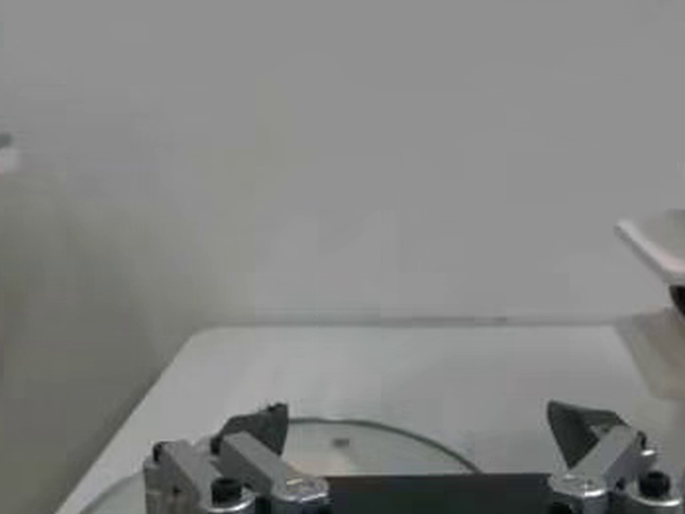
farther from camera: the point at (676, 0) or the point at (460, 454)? the point at (676, 0)
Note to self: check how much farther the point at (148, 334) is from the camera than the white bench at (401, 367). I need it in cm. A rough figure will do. 13 centimeters
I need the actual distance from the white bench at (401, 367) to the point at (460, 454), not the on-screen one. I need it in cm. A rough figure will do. 14 centimeters
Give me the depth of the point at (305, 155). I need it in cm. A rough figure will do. 64 centimeters
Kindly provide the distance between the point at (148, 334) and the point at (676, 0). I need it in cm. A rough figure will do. 62 centimeters
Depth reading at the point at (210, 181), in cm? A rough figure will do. 65 centimeters
